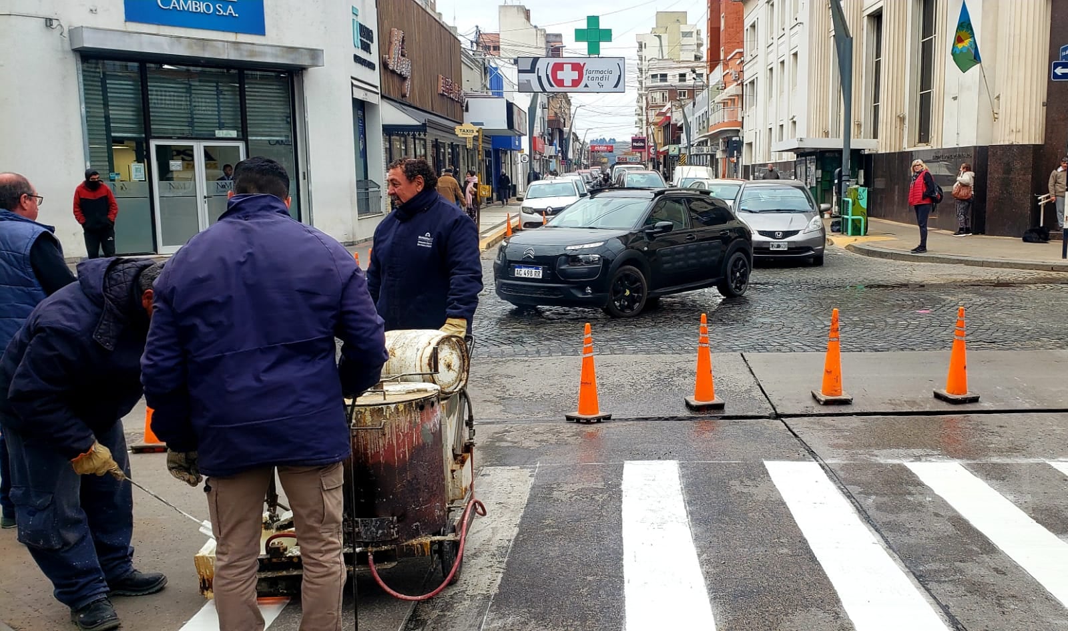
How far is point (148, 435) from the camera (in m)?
7.121
